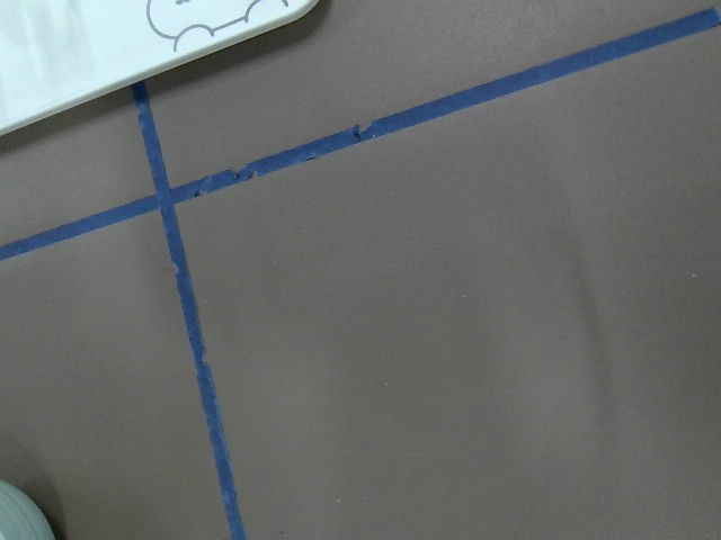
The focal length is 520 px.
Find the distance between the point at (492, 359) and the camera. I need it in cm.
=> It's 28 centimeters away.
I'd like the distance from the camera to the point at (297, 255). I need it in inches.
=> I'd say 12 inches.
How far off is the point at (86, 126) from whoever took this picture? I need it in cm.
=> 34 centimeters.
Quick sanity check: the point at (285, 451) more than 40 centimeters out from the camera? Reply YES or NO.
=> NO
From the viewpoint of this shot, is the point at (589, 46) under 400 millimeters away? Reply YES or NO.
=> YES
